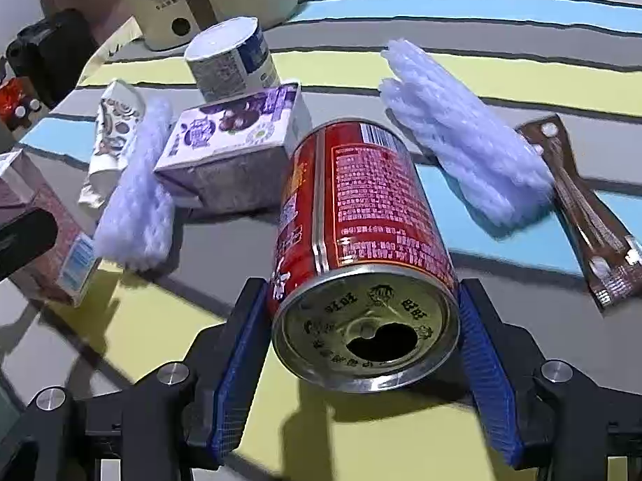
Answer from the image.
Looking at the purple box located at 236,149, would the red can located at 362,252 have to come closer to the camera or go farther from it to end up there?
farther

In image coordinates, is the brown wrapper located at 587,220 located right or left of the purple box located at 236,149?
right

Is the width of the red can located at 362,252 greater than 2 centimeters? (Y/N)
Y

I need the purple box located at 236,149 at the red can located at 362,252. Do I move it left or right in the picture?
right

If the purple box located at 236,149 is your reference, is the red can located at 362,252 up or down in this image?
down

